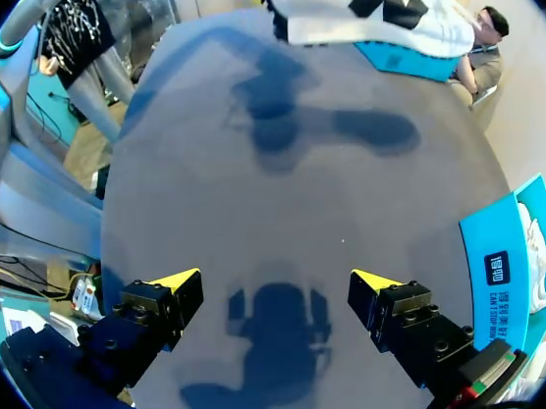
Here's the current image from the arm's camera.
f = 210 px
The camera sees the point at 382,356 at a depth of 8.1 inches.
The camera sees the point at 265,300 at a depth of 9.7 inches.
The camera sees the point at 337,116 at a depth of 13.4 inches.
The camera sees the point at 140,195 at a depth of 11.8 inches.
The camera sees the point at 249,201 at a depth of 11.5 inches.
